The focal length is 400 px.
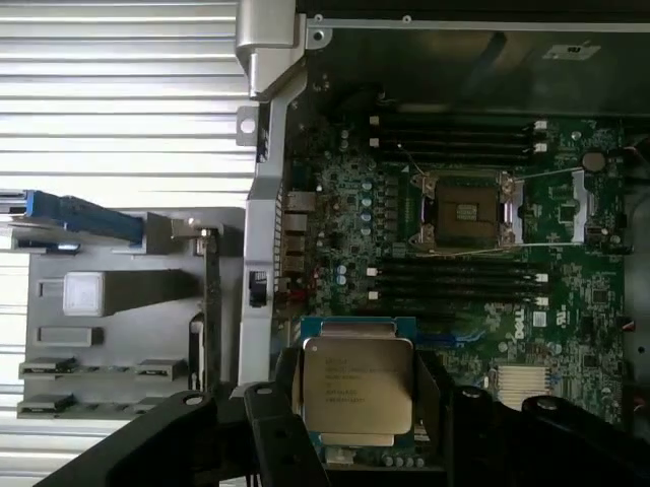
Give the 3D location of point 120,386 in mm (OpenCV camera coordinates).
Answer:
(-195, 132, 380)

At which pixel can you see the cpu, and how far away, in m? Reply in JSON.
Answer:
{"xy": [358, 391], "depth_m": 0.136}

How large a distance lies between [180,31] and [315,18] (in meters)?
0.249

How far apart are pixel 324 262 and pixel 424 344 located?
0.383 feet

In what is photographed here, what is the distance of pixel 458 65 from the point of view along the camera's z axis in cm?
27.8

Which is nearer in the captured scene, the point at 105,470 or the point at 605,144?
the point at 105,470

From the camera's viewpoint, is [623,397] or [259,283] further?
[623,397]

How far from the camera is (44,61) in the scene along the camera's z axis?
0.414m

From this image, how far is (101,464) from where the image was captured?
7.1 cm

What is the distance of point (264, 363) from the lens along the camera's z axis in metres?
0.217

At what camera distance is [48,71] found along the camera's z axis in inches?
16.27

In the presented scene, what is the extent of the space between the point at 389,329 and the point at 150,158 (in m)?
0.347

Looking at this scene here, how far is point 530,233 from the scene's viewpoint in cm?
36.5

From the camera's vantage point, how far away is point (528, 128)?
0.360 meters

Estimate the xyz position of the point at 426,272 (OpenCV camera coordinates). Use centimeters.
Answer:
(9.3, 2.2, 36.3)

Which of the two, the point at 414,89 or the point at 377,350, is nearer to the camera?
the point at 377,350

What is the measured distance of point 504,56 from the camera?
0.259 metres

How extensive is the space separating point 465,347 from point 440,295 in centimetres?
5.2
